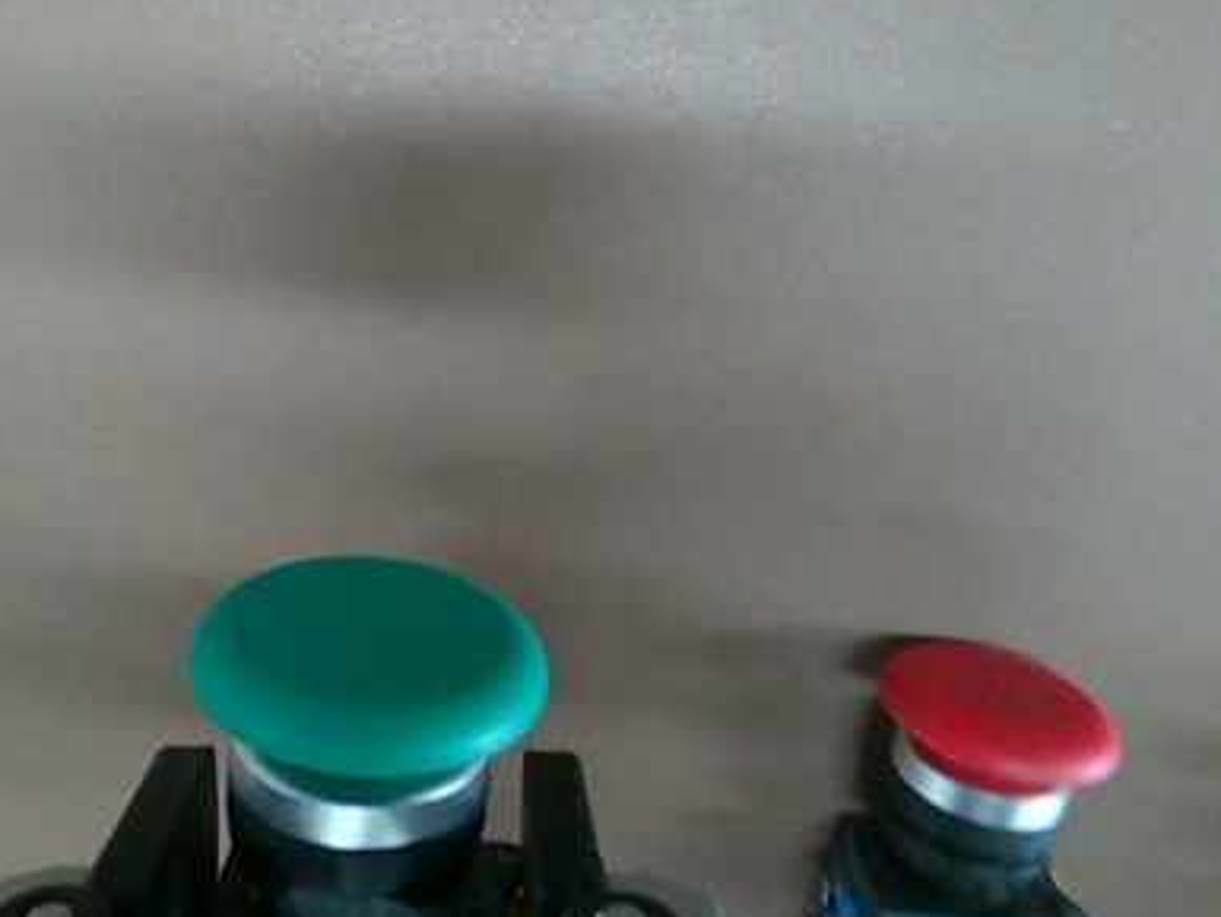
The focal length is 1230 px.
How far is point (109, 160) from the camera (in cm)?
21.4
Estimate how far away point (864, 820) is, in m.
0.23
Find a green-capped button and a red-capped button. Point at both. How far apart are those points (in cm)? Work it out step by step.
Green-capped button: pixel (359, 667), depth ≈ 12.9 cm
Red-capped button: pixel (987, 715), depth ≈ 20.3 cm
Difference across the image ≈ 10.2 cm
Depth difference = 20.3 - 12.9 = 7.4 cm
Distance = √(difference across the image² + depth difference²) = √(10.2² + 7.4²) = 12.6 cm
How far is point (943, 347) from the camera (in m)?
0.21
